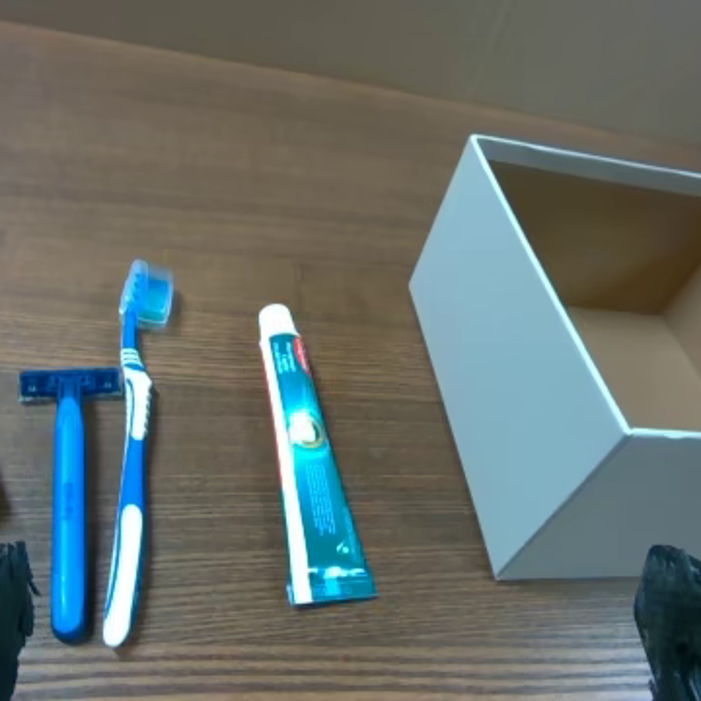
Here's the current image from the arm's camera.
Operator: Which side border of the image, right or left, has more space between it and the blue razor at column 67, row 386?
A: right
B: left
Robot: A: right
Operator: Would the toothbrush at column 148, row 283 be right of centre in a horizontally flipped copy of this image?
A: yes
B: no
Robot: A: yes
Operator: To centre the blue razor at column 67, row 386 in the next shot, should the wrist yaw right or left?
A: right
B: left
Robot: B: left
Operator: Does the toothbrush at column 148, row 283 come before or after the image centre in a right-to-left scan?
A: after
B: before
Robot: A: after
